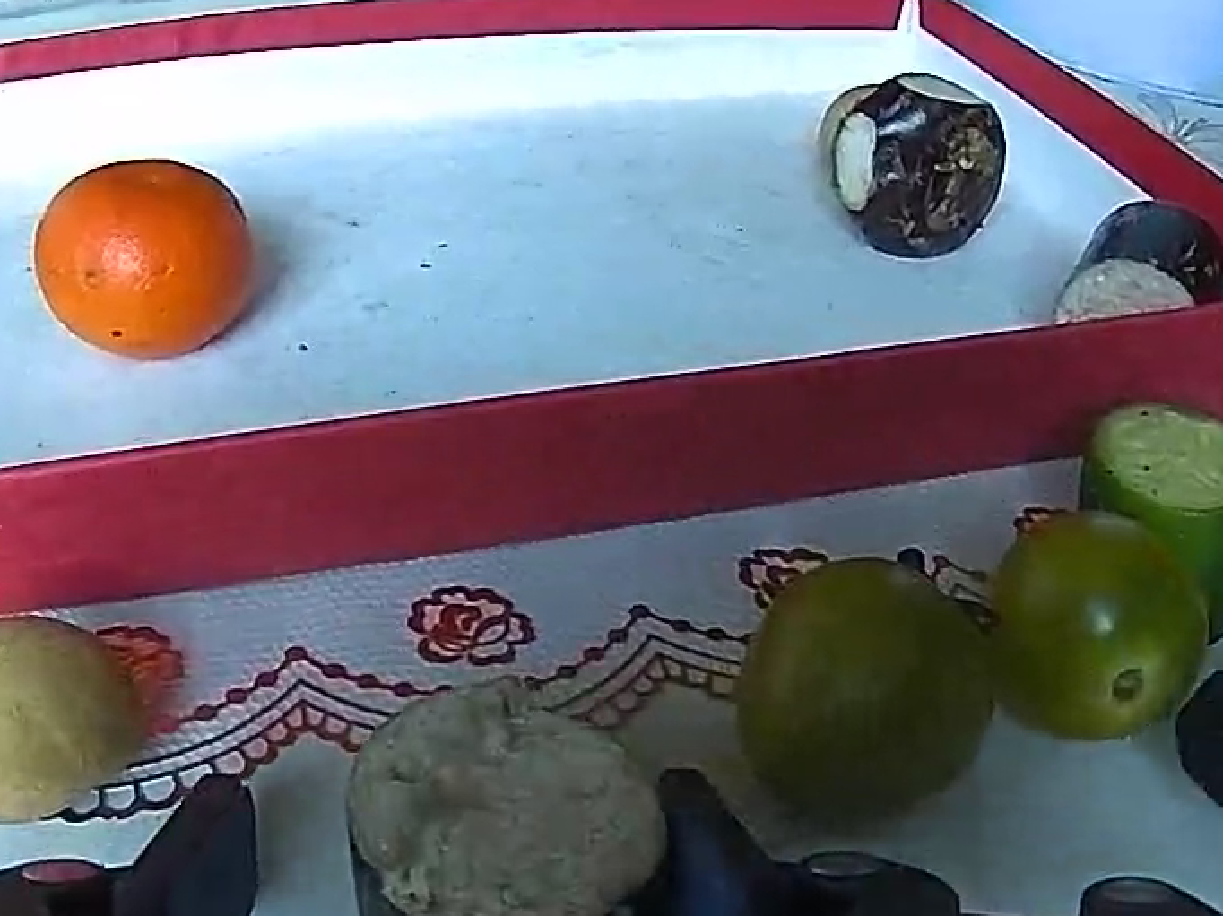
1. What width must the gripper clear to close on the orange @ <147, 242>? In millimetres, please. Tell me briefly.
In reality, the orange @ <147, 242> is 43 mm wide.
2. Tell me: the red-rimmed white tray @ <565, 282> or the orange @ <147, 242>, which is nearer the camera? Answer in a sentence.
Looking at the red-rimmed white tray @ <565, 282> and the orange @ <147, 242>, what sits nearer the lens is the orange.
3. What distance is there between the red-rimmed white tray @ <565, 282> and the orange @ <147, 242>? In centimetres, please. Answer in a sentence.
distance from the red-rimmed white tray @ <565, 282> to the orange @ <147, 242> is roughly 9 cm
